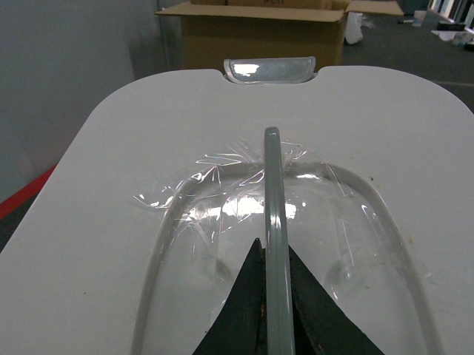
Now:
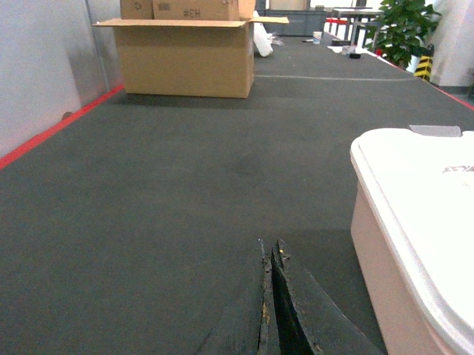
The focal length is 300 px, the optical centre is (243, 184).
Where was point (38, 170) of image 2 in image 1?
hidden
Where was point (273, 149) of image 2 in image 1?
hidden
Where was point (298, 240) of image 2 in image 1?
out of view
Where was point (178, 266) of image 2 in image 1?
out of view
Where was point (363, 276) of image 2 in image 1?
out of view
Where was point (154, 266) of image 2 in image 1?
out of view
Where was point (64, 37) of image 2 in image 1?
[126, 27]
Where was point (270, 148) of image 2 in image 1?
hidden
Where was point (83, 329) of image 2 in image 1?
out of view
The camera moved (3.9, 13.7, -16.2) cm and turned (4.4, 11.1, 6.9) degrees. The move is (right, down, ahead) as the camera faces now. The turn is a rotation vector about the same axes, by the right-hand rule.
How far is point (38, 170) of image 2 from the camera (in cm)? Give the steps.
Match in image 1: hidden, so can't triangulate
Depth: about 64.3 cm
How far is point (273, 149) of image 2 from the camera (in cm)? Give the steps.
Match in image 1: hidden, so can't triangulate
Depth: about 73.6 cm
